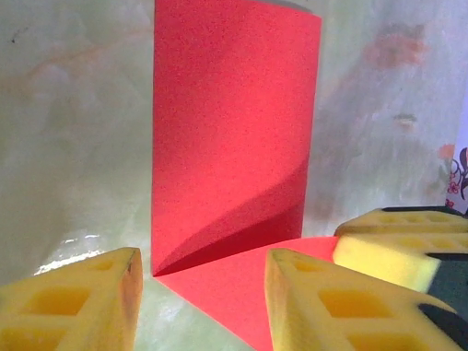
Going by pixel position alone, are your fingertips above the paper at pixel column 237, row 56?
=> No
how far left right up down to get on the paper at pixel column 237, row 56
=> Right 0.5 in and up 1.1 in
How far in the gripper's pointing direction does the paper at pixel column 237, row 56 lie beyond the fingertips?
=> 2.7 in
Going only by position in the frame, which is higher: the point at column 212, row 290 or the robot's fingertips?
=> The robot's fingertips
